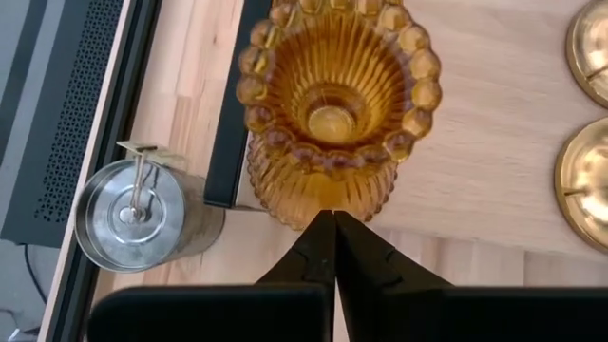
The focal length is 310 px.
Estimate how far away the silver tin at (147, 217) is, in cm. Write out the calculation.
Actual size ~ 7.4 cm
Opposite edges: (130, 160), (162, 263)
Size in the image = sqrt((162 - 130)**2 + (263 - 160)**2) = 108 px
Distance = focal length * actual size / size in the image = 310 * 7.4 / 108 = 21.2 cm
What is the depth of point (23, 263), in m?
1.12
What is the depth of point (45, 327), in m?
0.27
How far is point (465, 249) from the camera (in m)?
0.28
